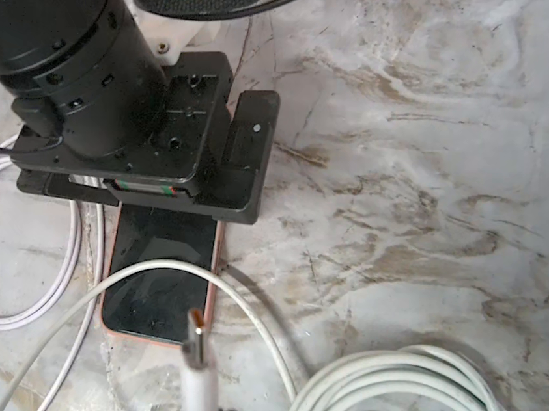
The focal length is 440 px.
Of the two, the surface at 103,253 and the surface at 442,352, the one nearest the camera is the surface at 442,352.
Of the two, the surface at 465,277 and the surface at 21,227, the one nearest the camera is the surface at 465,277.
The depth of the surface at 280,224 is 27.6 cm.
From the viewpoint of this photo, the surface at 17,205 is 30.9 cm away.
Relative to the camera, the surface at 357,225 sits at a depth of 27.0 cm.
From the surface at 442,352 to the surface at 21,227 it is 28.5 cm.
The surface at 465,277 and the surface at 103,253 sit about 22.0 cm from each other.
